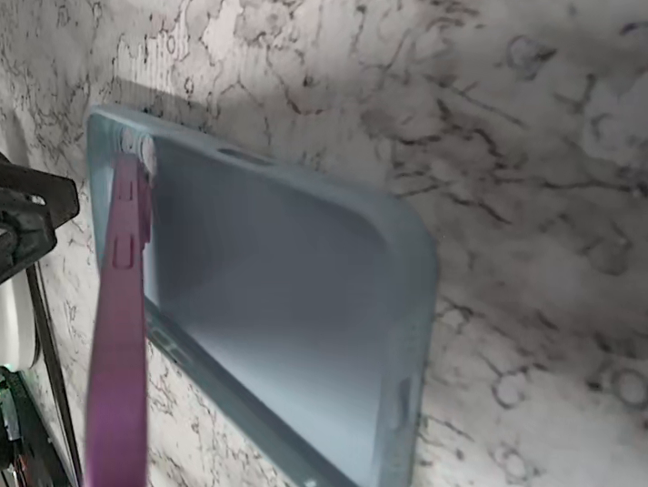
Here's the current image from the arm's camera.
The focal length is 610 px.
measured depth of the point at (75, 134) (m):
0.261
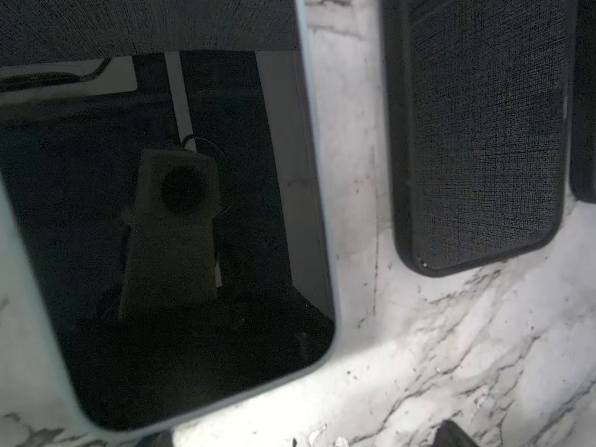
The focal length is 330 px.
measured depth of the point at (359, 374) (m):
0.114
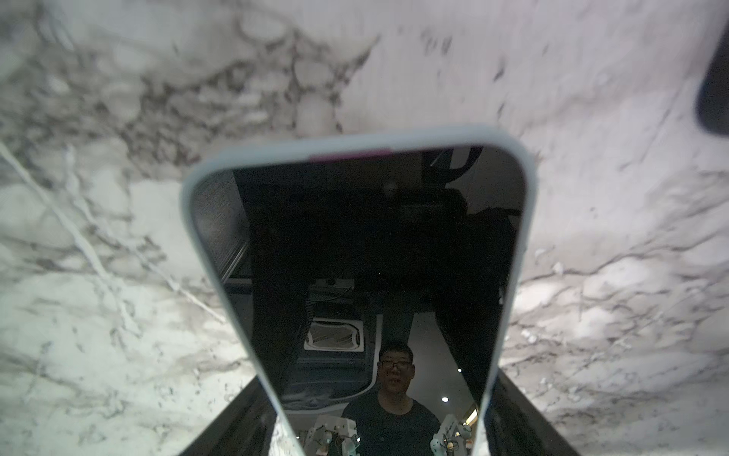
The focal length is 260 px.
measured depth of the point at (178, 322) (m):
0.114
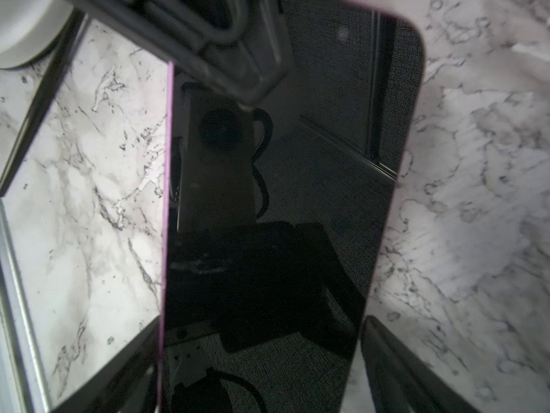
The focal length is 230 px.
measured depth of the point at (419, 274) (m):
0.105
